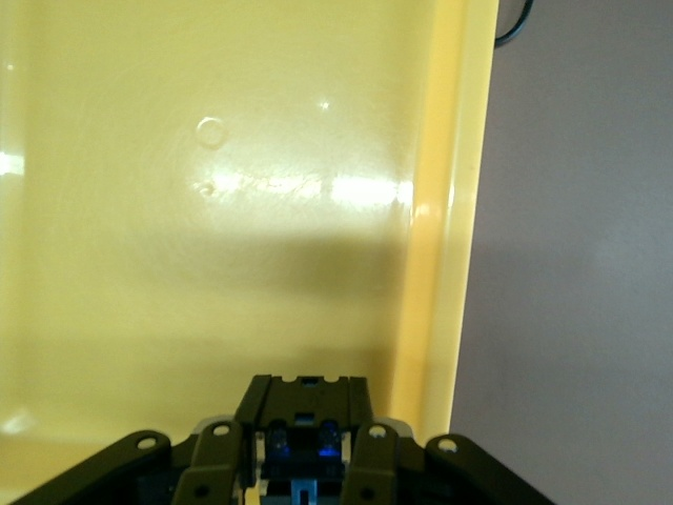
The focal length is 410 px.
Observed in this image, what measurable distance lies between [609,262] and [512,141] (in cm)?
8.6

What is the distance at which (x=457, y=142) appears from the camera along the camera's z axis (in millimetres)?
187

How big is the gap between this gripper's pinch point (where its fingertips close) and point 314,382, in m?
0.019

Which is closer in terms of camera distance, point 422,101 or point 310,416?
point 310,416

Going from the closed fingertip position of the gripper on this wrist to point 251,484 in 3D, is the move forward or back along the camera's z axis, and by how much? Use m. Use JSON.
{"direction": "back", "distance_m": 0.041}

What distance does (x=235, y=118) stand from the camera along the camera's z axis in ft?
0.690

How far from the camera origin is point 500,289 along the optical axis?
0.222 meters

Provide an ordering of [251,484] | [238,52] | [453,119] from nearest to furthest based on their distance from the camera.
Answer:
[251,484]
[453,119]
[238,52]

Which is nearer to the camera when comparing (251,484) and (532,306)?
(251,484)

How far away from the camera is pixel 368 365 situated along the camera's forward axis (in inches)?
8.73

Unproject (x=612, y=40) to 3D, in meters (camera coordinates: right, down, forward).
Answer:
(0.145, -0.114, 0.215)

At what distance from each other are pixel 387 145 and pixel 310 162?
4.1 cm

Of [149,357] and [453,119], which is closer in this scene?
[453,119]

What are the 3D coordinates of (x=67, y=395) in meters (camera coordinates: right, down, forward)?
(-0.147, 0.076, 0.219)

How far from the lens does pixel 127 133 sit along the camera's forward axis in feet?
0.688

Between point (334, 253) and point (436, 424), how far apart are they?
0.336 feet

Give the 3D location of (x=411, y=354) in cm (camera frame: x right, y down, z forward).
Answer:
(3.8, 5.2, 21.4)

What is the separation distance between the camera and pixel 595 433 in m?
0.230

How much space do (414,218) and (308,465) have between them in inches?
5.22

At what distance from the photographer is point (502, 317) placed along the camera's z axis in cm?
22.3

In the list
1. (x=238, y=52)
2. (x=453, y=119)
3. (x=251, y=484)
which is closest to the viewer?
(x=251, y=484)

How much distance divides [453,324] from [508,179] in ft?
0.276

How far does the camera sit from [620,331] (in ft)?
0.742

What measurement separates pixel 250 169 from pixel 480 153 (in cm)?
11.4

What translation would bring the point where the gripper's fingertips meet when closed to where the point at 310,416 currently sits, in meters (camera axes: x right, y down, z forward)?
(0.002, -0.009, -0.036)

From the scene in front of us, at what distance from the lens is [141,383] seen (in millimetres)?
220

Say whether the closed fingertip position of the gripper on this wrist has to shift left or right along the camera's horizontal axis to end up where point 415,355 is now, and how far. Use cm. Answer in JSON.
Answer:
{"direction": "right", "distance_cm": 5.1}
